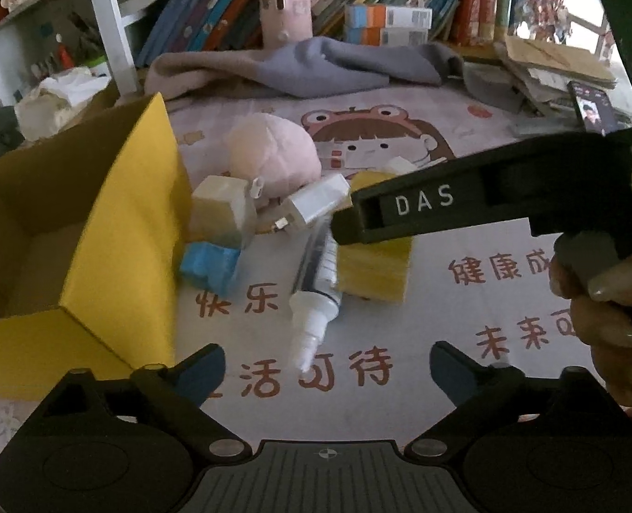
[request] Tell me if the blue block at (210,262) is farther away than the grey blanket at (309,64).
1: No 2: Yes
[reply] 1: No
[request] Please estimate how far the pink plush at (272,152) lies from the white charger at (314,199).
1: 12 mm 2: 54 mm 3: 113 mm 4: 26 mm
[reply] 2: 54 mm
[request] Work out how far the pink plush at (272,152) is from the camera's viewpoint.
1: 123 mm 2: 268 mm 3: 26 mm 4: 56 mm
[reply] 2: 268 mm
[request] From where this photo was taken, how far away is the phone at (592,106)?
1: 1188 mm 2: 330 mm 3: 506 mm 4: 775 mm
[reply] 2: 330 mm
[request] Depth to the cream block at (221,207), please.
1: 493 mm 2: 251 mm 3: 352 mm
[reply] 2: 251 mm
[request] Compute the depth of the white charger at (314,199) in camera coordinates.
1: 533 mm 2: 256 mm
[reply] 2: 256 mm
